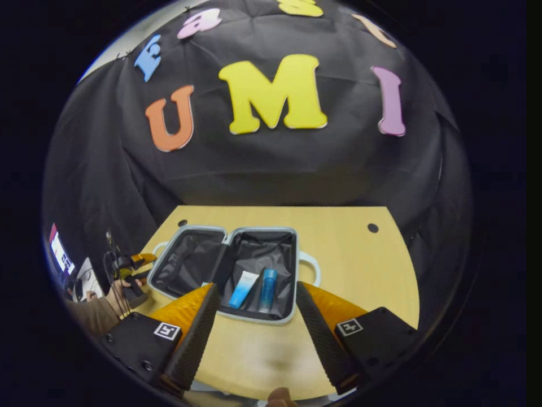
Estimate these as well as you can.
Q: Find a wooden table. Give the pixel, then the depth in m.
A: (346, 248), 0.534 m
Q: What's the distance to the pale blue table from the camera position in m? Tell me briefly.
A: I can't find the pale blue table in this picture.
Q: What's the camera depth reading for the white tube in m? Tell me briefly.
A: Roughly 0.420 m.
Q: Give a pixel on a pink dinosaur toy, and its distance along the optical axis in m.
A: I can't see the pink dinosaur toy here.
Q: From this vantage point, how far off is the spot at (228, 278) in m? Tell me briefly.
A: That's 0.458 m.
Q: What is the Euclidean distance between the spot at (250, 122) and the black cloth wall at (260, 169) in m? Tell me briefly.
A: They're about 0.212 m apart.
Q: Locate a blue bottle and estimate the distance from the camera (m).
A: (268, 290), 0.402 m
